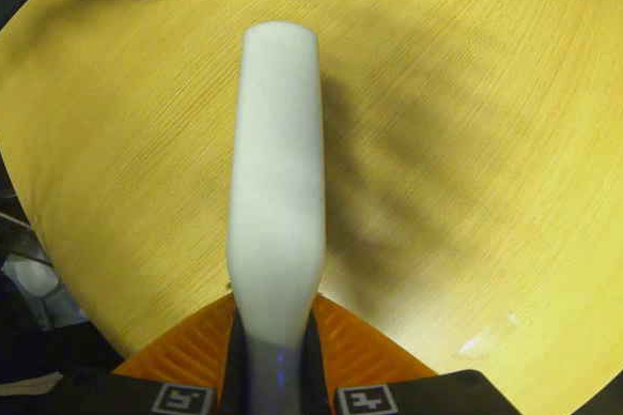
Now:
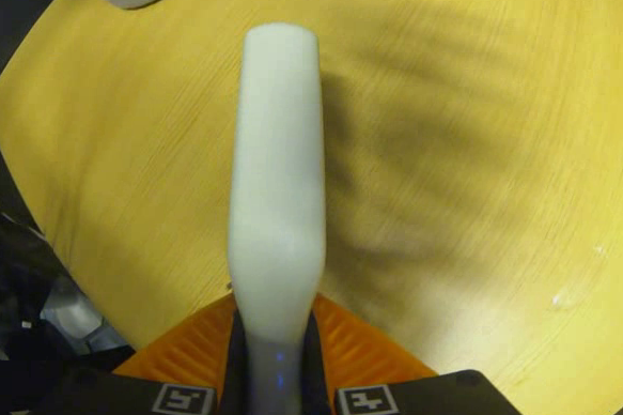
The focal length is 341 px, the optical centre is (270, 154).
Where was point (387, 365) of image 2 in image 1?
on the gripper
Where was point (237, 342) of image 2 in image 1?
on the gripper
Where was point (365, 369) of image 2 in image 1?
on the gripper
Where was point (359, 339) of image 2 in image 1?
on the gripper
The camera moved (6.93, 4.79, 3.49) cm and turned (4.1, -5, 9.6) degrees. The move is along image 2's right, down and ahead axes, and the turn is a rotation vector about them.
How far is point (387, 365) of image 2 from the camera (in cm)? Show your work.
In image 1: it moves with the camera, so can't triangulate
Depth ≈ 8.6 cm
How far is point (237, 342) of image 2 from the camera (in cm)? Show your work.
In image 1: it moves with the camera, so can't triangulate
Depth ≈ 10.4 cm
